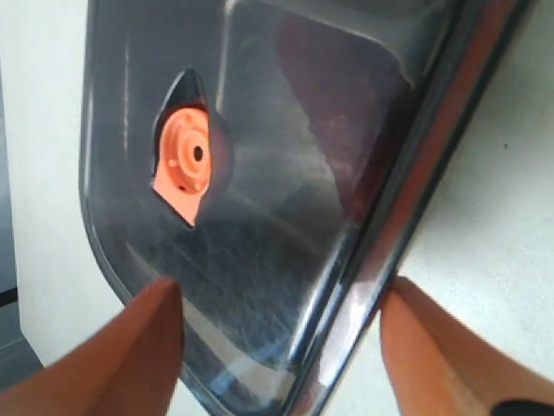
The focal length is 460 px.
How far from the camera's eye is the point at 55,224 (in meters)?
0.484

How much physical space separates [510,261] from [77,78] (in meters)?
0.328

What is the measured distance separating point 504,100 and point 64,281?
0.491 m

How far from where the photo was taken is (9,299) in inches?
28.46

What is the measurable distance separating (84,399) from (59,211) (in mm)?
441

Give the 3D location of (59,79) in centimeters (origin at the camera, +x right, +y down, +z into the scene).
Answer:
(-17.9, -10.6, 38.1)

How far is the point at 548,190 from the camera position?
15.0cm

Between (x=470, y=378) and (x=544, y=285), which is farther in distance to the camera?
(x=544, y=285)

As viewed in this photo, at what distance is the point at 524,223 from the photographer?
0.519 ft

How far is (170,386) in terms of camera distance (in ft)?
0.366

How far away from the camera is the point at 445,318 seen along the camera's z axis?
9.5 centimetres

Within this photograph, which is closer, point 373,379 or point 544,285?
point 544,285

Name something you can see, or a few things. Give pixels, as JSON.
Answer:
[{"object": "lid", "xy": [259, 222]}]

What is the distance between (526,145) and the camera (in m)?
0.151

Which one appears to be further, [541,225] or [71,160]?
[71,160]

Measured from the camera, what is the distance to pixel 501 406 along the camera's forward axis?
66 mm

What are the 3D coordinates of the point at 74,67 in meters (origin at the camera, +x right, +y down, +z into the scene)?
(-0.156, -0.109, 0.356)

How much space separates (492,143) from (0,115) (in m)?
0.581
